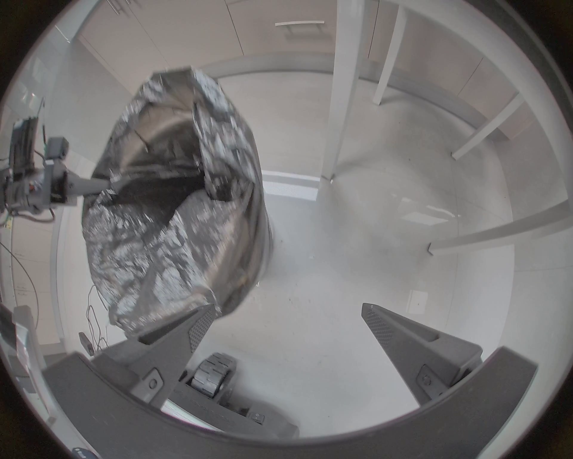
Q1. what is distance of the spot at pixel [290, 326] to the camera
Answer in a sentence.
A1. The depth is 32.2 centimetres.

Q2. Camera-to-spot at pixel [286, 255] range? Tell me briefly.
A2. Depth: 35.1 centimetres.

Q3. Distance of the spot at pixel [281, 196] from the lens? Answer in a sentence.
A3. It's about 37.5 centimetres away.

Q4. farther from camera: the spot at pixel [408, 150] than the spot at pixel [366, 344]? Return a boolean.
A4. True

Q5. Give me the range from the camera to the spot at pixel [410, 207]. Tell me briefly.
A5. 33.5 centimetres.

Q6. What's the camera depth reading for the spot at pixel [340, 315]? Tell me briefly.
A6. Depth: 31.5 centimetres.

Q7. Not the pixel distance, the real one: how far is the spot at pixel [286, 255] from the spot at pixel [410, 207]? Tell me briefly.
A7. approx 34.2 centimetres

